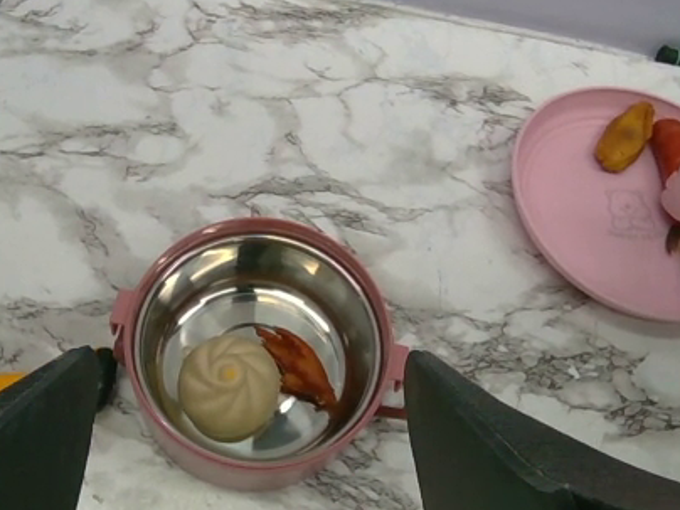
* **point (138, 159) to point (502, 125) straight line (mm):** 285
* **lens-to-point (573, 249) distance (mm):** 490
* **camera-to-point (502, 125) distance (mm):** 543
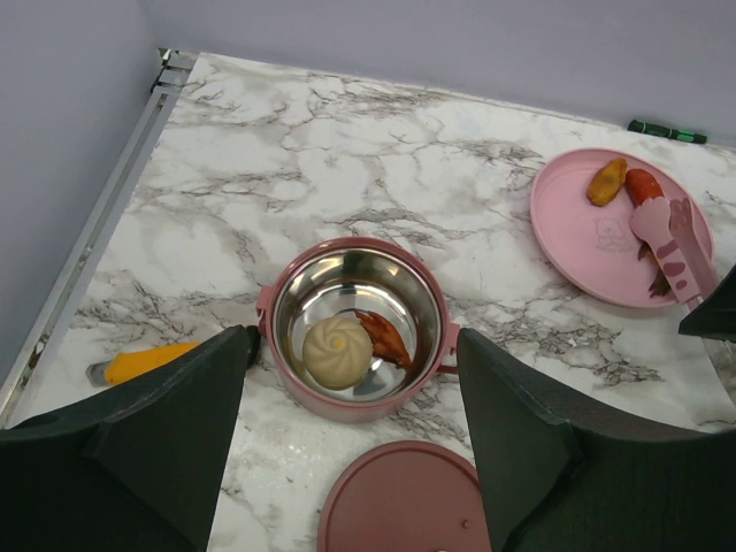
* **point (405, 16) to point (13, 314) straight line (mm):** 496
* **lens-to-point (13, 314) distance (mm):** 397
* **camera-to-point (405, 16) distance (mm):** 503
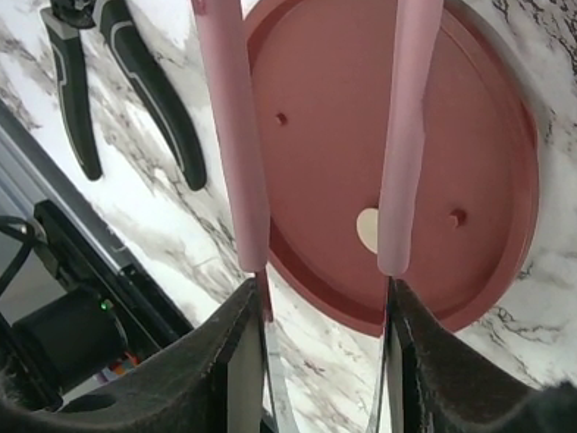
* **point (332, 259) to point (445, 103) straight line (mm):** 94
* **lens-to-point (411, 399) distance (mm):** 81
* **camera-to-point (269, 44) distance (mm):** 234
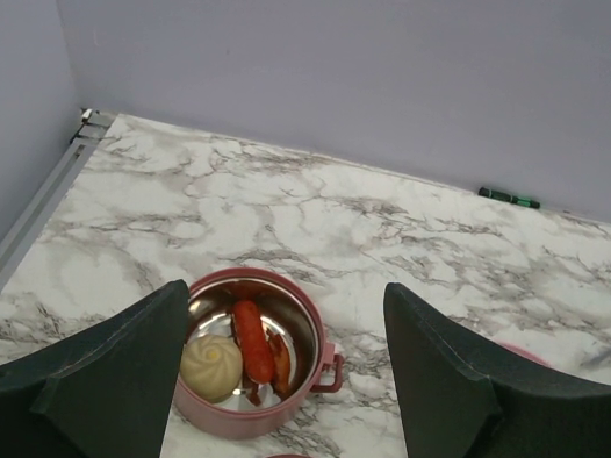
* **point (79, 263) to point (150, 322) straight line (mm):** 435
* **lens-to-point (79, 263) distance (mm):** 493
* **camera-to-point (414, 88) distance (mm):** 608
